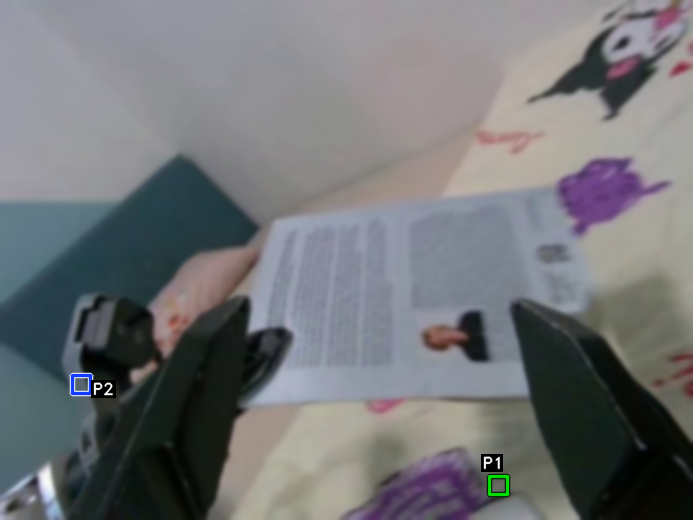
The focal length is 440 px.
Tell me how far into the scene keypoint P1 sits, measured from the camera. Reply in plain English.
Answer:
I'd estimate 277 millimeters.
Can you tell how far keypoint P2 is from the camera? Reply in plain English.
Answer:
Close to 228 millimeters.
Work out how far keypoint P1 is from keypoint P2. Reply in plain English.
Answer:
Roughly 254 millimeters.
